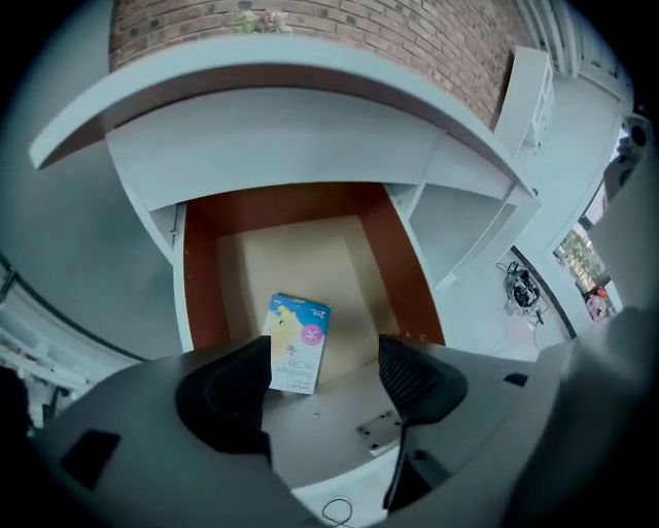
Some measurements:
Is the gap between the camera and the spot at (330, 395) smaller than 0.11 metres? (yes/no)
no
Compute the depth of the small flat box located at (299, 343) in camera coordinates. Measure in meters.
0.212 metres
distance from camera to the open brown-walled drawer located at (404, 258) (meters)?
0.225 metres
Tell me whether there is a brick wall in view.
Yes, a brick wall can be seen at the top of the picture.
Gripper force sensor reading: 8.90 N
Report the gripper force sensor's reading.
The gripper force sensor reads 8.90 N.
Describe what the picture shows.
A gripper with two black fingers is over an open drawer with reddish-brown walls that holds a flat blue, white and yellow box, in a white piece of furniture near a brick wall.
